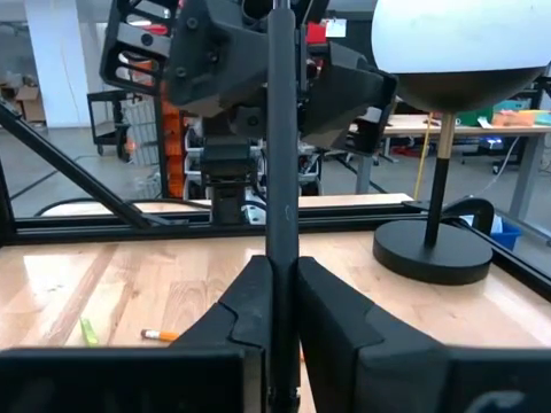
depth check: pixel (179, 264) vs pixel (394, 162), which is farther
Reply in plain English.
Answer:
I think pixel (394, 162).
Give me the difference in range between pixel (94, 254) and pixel (514, 395), the first being farther. Reply in plain English.
Answer:
My estimate is 491 millimetres.
What is the distance between the camera and pixel (545, 221)? Reply in plain English.
Answer:
Looks like 2812 millimetres.
Distance from camera to pixel (425, 82): does it exceed 1000 millimetres?
Answer:
Nope
For this image, determine the depth of pixel (350, 168). Reply in plain English.
Answer:
About 3786 millimetres.
